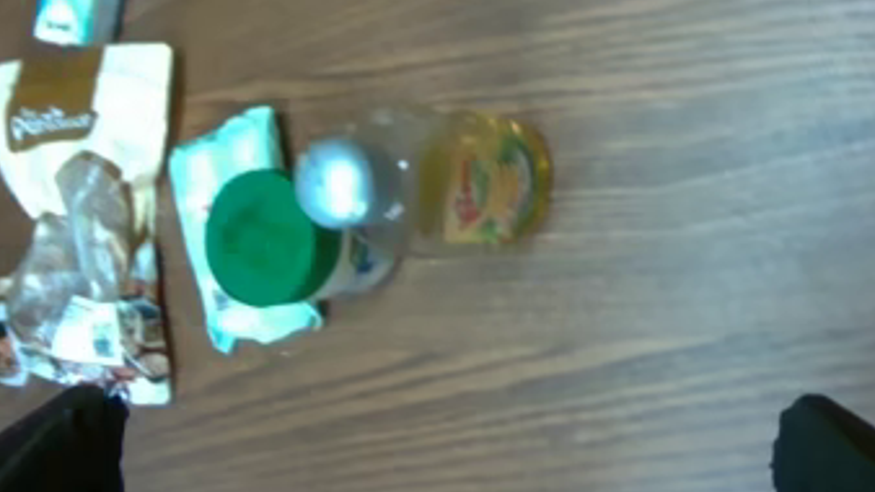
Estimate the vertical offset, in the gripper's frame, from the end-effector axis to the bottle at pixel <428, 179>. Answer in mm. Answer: The TCP, moving up or down in the gripper's own frame to center on the bottle at pixel <428, 179>, needs to go 78 mm down.
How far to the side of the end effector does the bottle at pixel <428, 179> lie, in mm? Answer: 16 mm left to line up with the bottle at pixel <428, 179>.
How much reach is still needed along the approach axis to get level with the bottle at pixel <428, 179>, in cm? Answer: 20.6 cm from the fingertips.
